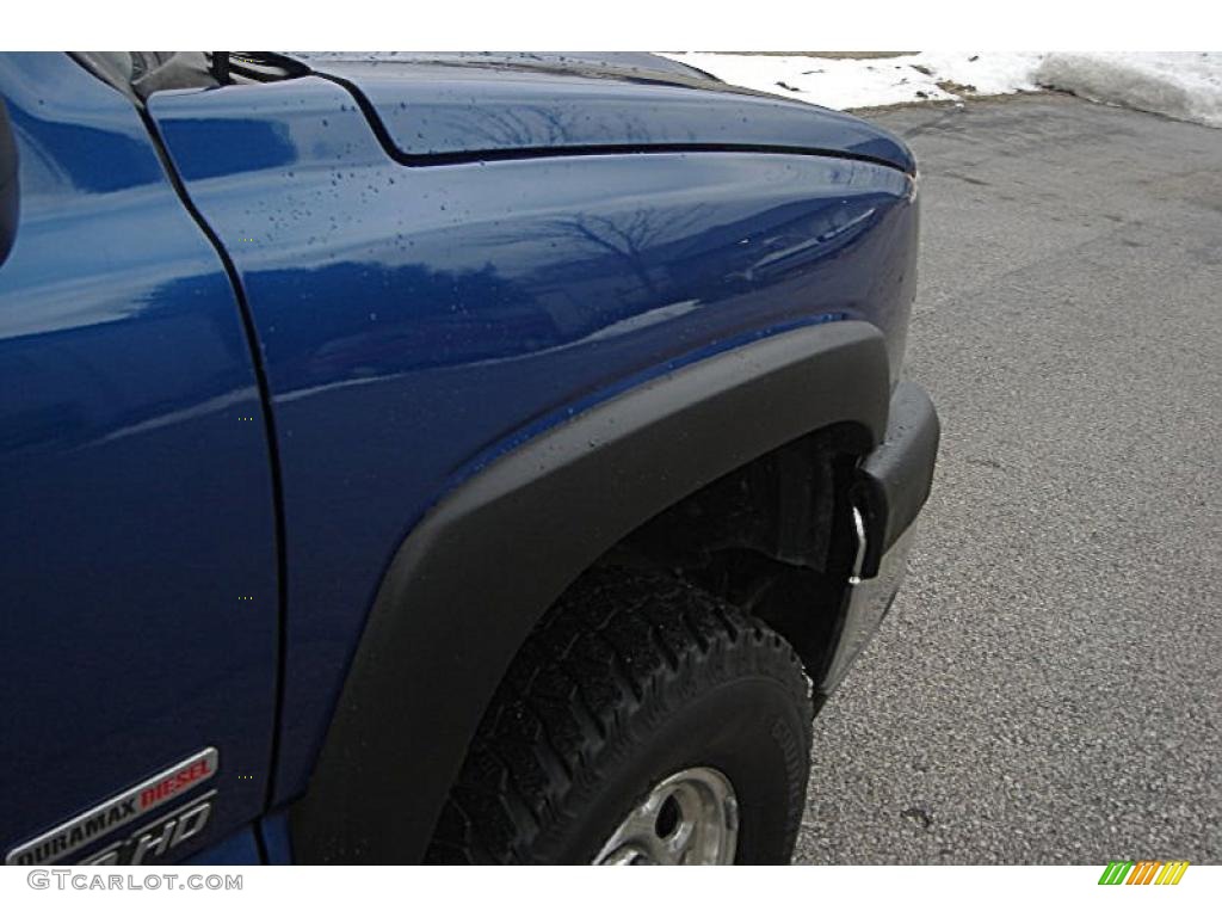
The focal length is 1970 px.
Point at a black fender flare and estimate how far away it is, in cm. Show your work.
Position in the image: (539, 555)
Edges: (290, 819), (852, 320)
Size in the image = sqrt((852 - 290)^2 + (819 - 320)^2) = 752 px
True size: about 95.1 cm
Depth = focal length * true size / size in the image = 1970 * 95.1 / 752 = 249.1 cm
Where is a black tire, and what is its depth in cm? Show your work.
Position in the image: (633, 725)
Edges: (446, 802), (798, 663)
Size in the image = sqrt((798 - 446)^2 + (802 - 663)^2) = 378 px
True size: about 53.1 cm
Depth = focal length * true size / size in the image = 1970 * 53.1 / 378 = 276.7 cm
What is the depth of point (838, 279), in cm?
300.0
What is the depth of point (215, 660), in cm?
226.9
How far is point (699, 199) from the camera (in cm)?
272.5
